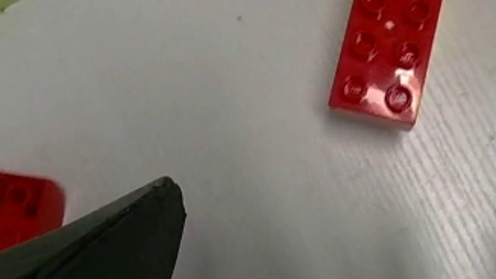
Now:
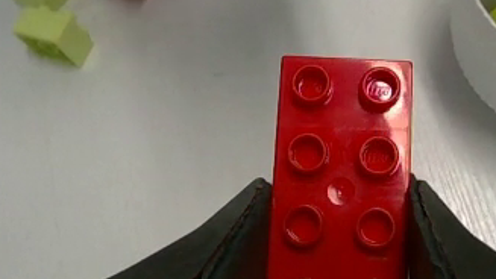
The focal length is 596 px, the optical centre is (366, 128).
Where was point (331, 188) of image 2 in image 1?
moved
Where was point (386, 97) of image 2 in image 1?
moved
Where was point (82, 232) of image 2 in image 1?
out of view
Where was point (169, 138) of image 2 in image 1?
out of view
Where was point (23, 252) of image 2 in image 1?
out of view
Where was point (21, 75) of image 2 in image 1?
out of view
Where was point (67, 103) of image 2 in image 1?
out of view
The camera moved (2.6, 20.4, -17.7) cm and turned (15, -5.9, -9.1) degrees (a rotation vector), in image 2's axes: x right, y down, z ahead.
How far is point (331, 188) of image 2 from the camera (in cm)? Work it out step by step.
Same point in image 1: it moved, so can't triangulate
Estimated depth ≈ 13.4 cm
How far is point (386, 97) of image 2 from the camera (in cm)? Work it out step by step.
Same point in image 1: it moved, so can't triangulate
Estimated depth ≈ 14.0 cm
